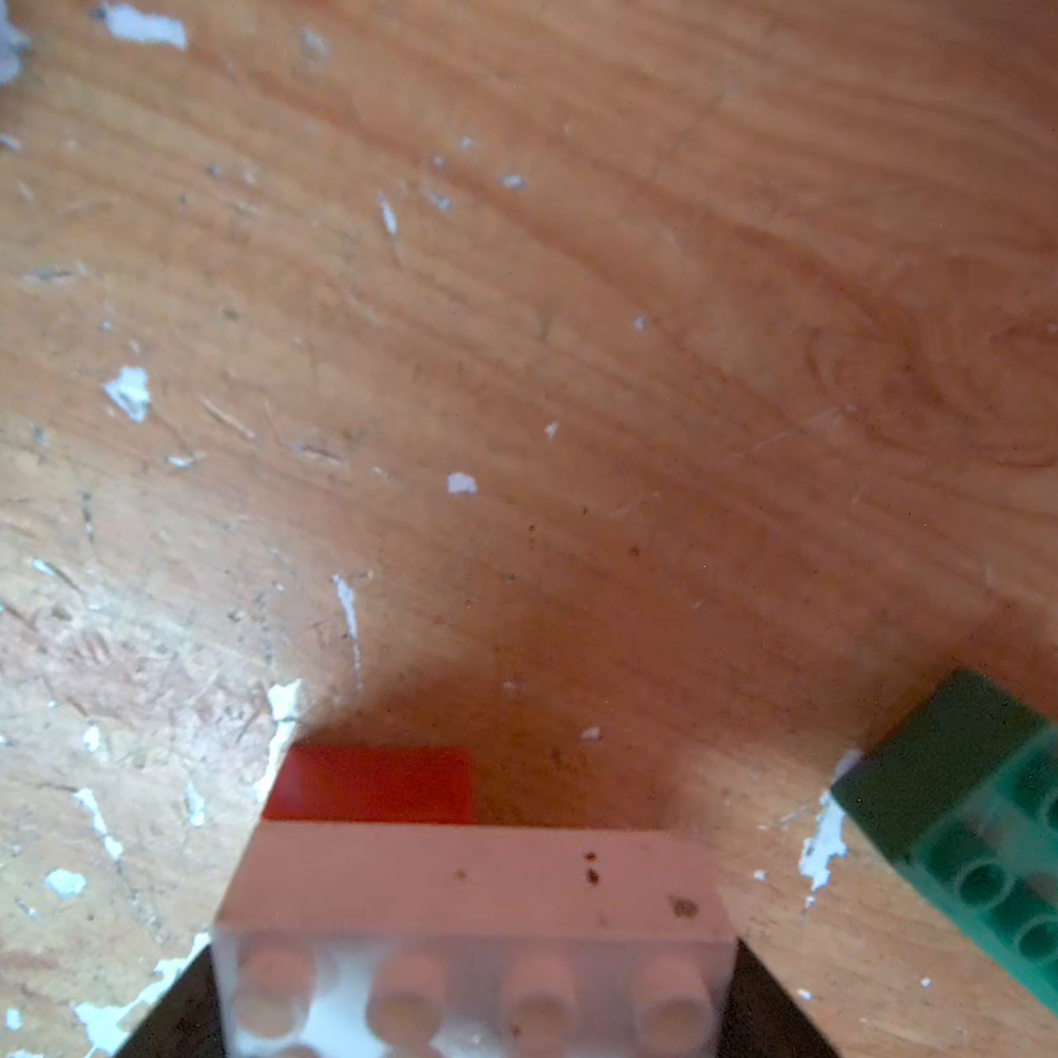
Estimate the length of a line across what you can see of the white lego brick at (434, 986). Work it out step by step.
Real span ≈ 6.1 cm
Opposite edges: (220, 981), (724, 995)
Span in the image = √((724 - 220)² + (995 - 981)²) = 504 px
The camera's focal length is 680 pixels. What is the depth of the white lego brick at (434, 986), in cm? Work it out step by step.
Distance = focal length · real span / span in the image = 680 · 6.1 / 504 = 8.2 cm
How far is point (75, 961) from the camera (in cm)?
13.3
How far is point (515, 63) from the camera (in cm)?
9.3
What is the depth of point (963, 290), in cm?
10.3
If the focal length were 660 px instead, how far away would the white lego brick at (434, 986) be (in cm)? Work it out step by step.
Distance = focal length · real span / span in the image = 660 · 6.1 / 504 = 8.0 cm
